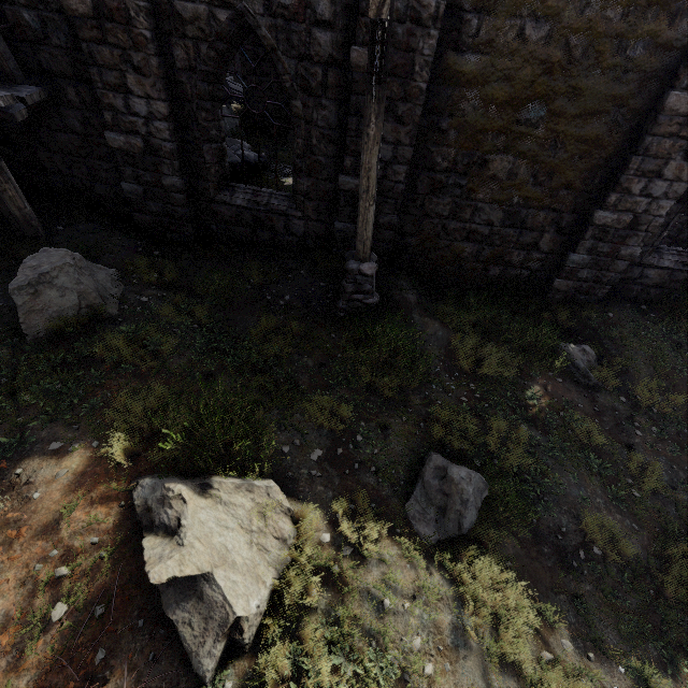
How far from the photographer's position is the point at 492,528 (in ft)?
15.6

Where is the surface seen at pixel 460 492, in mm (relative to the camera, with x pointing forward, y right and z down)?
(4551, 1543, 1970)

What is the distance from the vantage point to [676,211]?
7.17 m

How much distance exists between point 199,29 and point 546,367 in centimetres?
895

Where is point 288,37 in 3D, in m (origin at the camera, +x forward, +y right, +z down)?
(5.82, -0.94, -5.20)

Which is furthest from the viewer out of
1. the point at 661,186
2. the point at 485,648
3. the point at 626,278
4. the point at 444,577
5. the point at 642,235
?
the point at 626,278

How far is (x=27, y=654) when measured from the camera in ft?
9.13

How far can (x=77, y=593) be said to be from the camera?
3.08m

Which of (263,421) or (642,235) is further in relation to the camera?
(642,235)

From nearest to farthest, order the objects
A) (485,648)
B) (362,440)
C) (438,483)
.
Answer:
(485,648), (438,483), (362,440)

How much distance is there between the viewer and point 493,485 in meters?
4.86

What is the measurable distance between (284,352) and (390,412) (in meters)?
2.16

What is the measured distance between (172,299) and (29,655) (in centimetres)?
507

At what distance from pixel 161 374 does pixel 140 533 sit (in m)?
2.22

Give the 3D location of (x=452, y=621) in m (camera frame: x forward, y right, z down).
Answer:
(3.55, 1.12, 2.87)

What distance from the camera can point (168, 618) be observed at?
10.1 ft

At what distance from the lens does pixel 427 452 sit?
5.25 meters

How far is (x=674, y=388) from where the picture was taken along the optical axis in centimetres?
693

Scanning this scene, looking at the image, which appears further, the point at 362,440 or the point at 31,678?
the point at 362,440

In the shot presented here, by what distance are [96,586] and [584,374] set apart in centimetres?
841

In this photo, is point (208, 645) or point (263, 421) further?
point (263, 421)

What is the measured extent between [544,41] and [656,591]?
328 inches

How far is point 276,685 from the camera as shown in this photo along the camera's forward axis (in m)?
2.87
